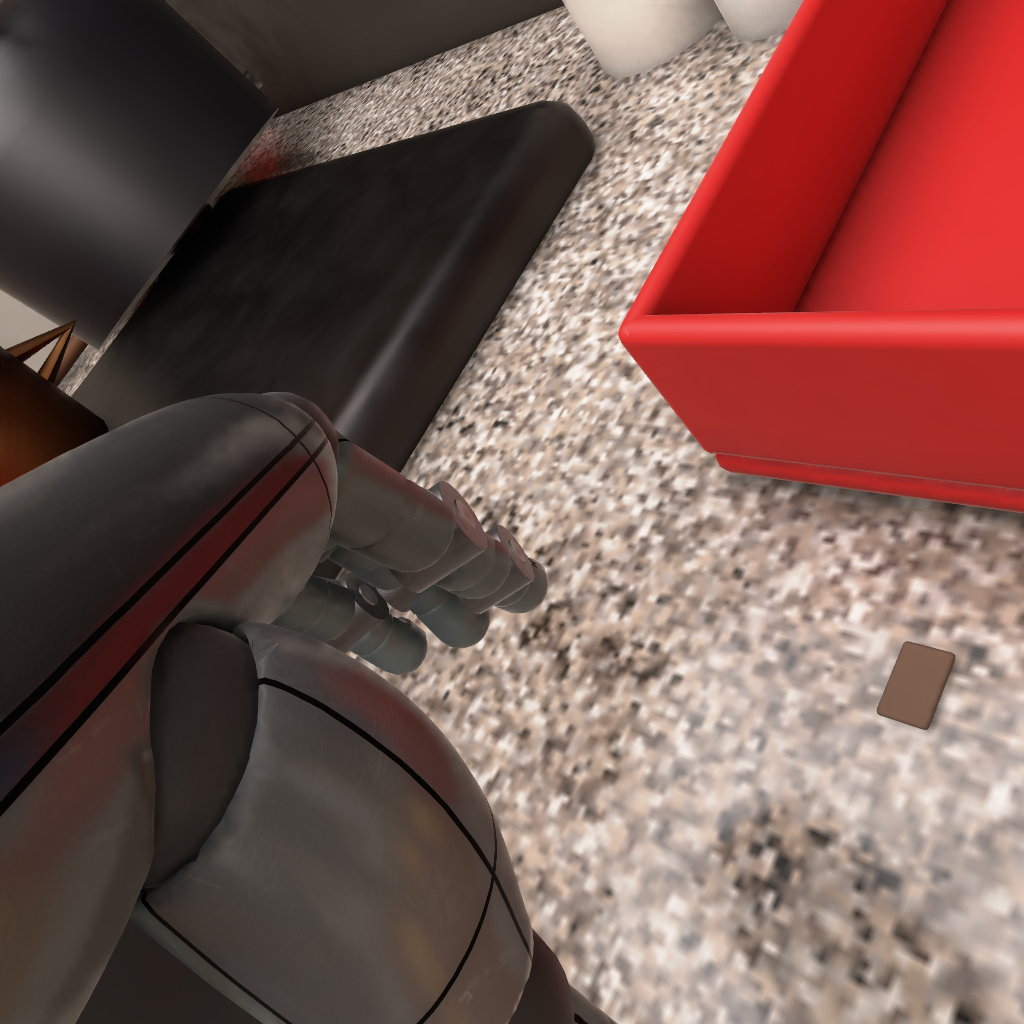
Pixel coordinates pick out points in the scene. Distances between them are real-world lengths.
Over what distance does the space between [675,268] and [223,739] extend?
25.7 cm

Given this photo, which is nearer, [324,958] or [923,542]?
[324,958]

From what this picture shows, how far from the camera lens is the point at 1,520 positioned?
84 mm

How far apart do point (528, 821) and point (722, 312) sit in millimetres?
204

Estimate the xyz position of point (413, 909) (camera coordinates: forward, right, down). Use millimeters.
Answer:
(89, -10, 41)

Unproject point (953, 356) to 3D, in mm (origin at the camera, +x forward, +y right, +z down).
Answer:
(220, 112, -40)

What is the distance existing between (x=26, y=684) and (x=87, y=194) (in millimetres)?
809

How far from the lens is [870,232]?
0.356m

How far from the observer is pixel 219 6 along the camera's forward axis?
98.9cm

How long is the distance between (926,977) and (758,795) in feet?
0.221

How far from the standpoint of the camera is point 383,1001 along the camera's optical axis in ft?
0.293

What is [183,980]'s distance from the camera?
24.6cm

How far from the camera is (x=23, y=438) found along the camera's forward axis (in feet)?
2.042

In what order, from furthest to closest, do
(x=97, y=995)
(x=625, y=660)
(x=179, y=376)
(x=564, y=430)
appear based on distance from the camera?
(x=179, y=376)
(x=564, y=430)
(x=625, y=660)
(x=97, y=995)

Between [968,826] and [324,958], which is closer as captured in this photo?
[324,958]

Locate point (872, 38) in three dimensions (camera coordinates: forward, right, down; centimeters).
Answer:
(36.3, 15.1, -19.9)

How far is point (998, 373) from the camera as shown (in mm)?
218

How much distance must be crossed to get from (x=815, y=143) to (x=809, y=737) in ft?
0.760

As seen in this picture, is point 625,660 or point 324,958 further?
point 625,660

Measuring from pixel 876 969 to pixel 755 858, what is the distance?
45mm

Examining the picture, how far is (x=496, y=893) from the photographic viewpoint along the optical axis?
0.098 m

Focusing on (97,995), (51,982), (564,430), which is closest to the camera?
(51,982)

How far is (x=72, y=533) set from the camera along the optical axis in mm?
85
